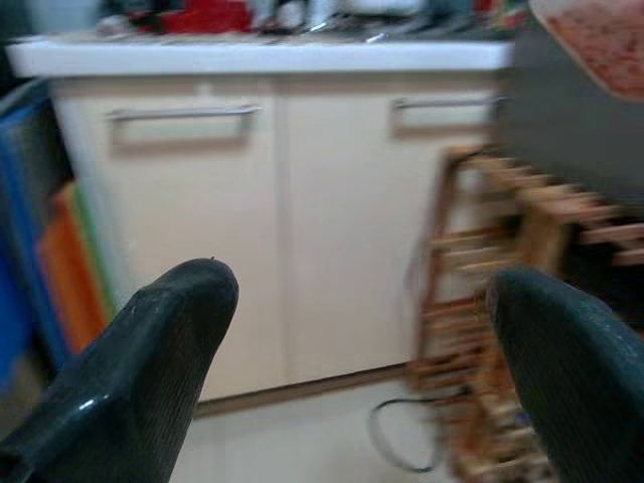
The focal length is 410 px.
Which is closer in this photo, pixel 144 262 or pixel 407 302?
pixel 144 262

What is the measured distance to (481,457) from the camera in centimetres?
86.9

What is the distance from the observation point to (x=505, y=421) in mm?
755

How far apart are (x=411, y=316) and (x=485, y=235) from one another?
246 millimetres

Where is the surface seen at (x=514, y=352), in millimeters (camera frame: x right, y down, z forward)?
(42, 25, 90)

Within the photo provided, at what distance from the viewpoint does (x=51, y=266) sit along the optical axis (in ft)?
1.83

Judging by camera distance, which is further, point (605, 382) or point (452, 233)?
point (452, 233)

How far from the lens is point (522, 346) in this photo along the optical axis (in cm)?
8.6

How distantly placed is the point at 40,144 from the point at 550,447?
2.117ft

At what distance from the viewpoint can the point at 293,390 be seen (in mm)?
974

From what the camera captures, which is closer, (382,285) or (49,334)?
(49,334)

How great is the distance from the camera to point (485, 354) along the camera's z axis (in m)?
0.76

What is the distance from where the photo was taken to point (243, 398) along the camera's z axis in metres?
0.93

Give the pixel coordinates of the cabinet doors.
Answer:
(253,222)

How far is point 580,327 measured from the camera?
7.0cm

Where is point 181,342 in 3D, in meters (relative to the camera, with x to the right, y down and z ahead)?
(-0.026, 0.018, 0.073)

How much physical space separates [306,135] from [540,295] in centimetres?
62.8

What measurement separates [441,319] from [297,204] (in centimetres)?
44.8
